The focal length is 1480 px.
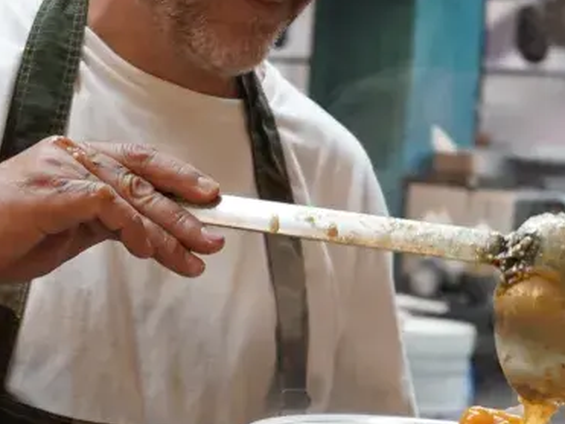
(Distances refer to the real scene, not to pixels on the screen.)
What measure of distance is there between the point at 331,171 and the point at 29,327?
430 millimetres

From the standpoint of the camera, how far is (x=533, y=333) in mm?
1209

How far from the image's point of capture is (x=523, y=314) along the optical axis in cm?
121

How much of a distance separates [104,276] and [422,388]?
151 centimetres

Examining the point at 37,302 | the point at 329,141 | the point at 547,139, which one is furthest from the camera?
the point at 547,139

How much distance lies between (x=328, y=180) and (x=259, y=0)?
0.29 meters

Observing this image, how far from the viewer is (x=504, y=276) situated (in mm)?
1227

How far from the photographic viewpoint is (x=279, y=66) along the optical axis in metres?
5.09

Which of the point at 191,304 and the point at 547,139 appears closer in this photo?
the point at 191,304

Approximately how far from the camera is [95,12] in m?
1.56

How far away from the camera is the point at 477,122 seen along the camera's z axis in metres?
5.06

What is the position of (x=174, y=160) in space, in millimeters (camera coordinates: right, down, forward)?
(-83, -39, 1132)

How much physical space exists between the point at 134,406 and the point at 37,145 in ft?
1.31

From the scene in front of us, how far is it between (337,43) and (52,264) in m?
3.61

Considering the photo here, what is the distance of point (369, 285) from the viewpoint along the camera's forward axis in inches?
65.6

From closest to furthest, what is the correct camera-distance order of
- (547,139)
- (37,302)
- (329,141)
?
(37,302)
(329,141)
(547,139)

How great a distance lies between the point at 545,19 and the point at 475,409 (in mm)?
4292

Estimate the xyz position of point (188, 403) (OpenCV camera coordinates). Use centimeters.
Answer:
(-9, 19, 148)

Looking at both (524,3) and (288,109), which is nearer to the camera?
(288,109)

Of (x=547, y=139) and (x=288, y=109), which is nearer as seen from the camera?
(x=288, y=109)

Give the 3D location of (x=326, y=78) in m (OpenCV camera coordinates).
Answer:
(0.14, -0.43, 4.76)

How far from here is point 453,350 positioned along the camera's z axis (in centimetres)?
286

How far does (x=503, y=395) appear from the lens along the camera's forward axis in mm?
3269
